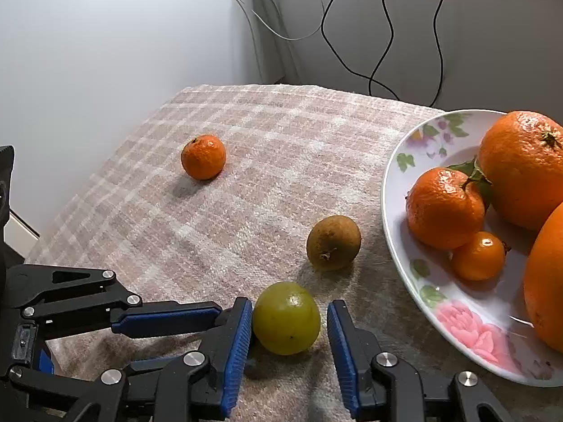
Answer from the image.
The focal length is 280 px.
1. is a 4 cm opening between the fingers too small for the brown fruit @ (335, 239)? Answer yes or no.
no
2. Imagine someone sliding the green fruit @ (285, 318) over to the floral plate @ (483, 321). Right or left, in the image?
right
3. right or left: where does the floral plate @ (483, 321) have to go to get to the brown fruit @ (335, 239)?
left
